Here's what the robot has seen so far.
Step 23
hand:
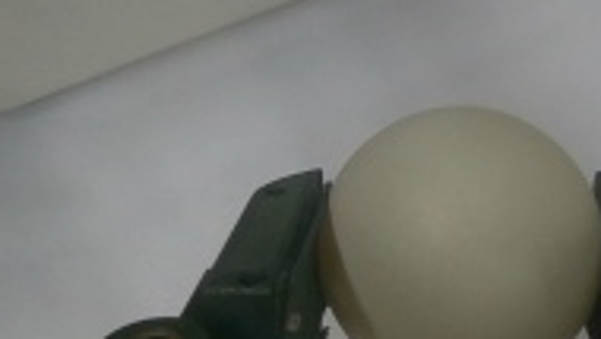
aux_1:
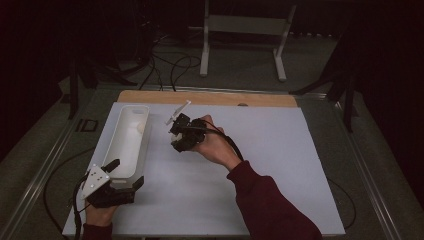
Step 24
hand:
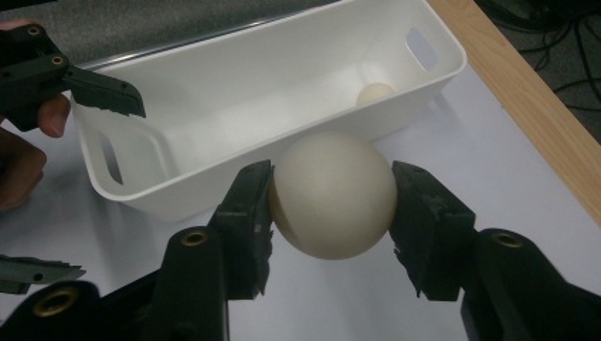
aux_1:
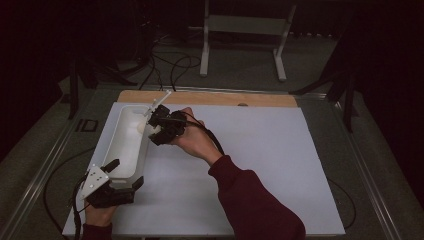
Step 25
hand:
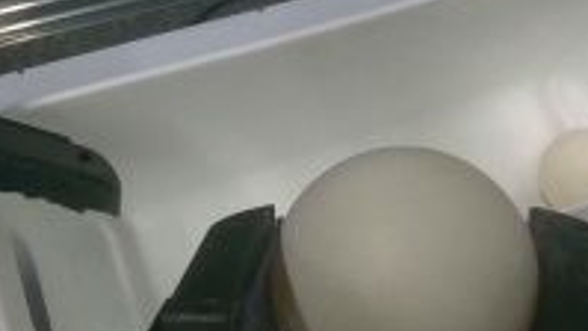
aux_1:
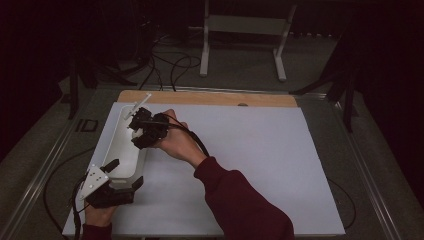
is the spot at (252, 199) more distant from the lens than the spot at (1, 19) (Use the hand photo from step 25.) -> no
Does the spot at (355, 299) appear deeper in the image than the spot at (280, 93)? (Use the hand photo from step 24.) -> no
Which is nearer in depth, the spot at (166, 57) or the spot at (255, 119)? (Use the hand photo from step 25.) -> the spot at (255, 119)
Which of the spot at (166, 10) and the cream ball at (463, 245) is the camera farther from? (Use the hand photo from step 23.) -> the spot at (166, 10)
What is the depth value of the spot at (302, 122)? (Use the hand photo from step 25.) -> approximately 281 millimeters
